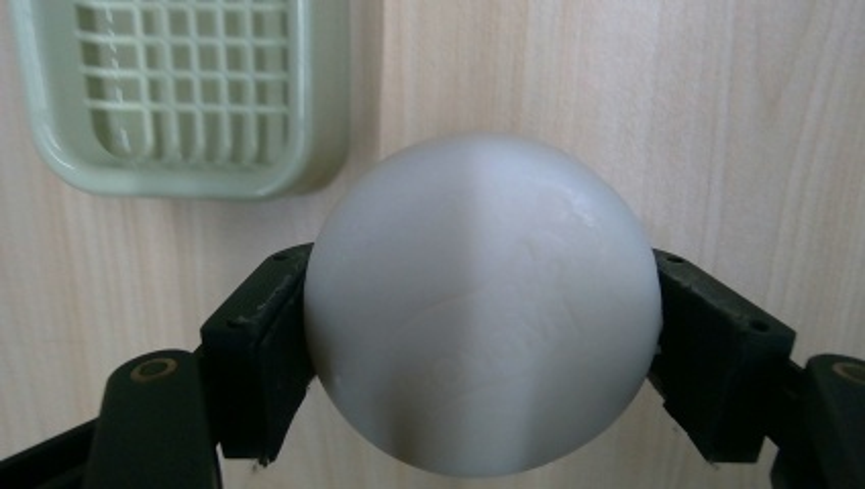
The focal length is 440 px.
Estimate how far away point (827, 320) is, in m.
0.155
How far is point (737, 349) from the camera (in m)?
0.066
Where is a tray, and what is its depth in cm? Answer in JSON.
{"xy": [192, 96], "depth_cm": 13.6}
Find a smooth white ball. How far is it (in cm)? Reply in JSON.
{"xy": [480, 306], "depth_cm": 7.1}
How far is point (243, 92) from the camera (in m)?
0.134
